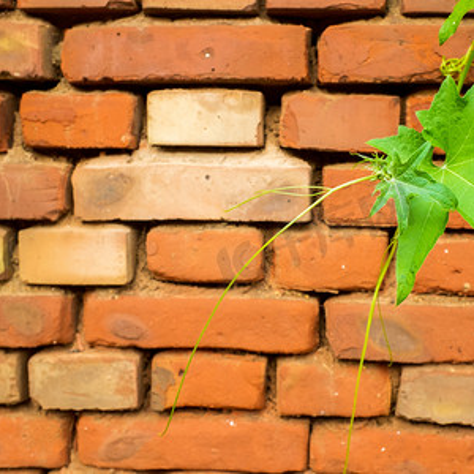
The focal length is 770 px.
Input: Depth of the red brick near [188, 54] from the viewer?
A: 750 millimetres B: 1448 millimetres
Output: A
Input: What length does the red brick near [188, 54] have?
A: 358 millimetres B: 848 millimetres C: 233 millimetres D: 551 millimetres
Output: C
